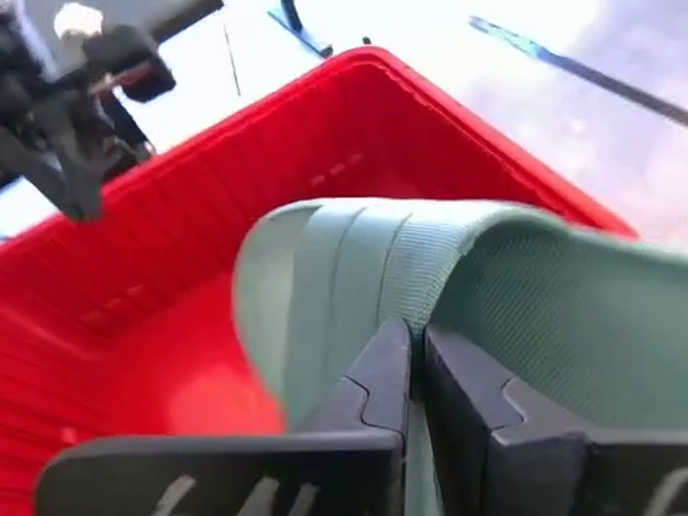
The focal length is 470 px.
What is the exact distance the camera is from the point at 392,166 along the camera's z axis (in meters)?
0.655

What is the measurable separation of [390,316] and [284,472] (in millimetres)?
80

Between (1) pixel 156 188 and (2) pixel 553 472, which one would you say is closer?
(2) pixel 553 472

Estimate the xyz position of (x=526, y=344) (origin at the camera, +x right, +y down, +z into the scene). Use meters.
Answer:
(0.055, 0.026, 0.137)

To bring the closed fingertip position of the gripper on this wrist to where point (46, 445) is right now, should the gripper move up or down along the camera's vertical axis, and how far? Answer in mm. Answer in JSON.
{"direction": "down", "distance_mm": 177}

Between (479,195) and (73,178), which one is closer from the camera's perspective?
(73,178)

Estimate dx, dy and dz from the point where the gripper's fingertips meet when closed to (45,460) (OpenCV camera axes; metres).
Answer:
(-0.321, 0.188, 0.381)

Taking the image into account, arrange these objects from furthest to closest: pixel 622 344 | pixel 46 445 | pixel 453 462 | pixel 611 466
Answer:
1. pixel 46 445
2. pixel 622 344
3. pixel 453 462
4. pixel 611 466

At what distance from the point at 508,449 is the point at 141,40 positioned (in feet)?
1.254

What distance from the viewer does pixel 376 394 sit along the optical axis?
0.224 ft

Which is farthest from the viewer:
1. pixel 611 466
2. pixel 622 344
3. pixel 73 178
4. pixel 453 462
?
pixel 73 178

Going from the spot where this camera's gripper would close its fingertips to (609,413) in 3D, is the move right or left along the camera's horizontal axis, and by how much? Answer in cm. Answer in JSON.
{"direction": "right", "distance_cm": 6.1}

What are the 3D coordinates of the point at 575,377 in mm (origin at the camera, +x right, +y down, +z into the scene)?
(69, 36, 134)

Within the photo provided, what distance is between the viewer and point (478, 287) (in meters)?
0.139

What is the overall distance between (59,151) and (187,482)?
383 millimetres

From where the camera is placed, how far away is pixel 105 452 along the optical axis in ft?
0.118

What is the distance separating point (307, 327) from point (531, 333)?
0.069 metres

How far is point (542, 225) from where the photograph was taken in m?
0.130

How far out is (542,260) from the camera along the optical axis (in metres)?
0.136

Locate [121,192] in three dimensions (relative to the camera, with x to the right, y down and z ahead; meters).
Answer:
(-0.252, -0.074, 0.544)

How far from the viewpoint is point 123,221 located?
22.24 inches

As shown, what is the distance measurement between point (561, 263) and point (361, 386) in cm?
9.1

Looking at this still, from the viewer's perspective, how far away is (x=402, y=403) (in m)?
0.066

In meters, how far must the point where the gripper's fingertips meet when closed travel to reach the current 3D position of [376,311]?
0.016

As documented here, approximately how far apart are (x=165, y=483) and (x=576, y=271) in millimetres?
129

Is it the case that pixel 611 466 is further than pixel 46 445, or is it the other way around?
pixel 46 445

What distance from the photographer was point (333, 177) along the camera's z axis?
66.6cm
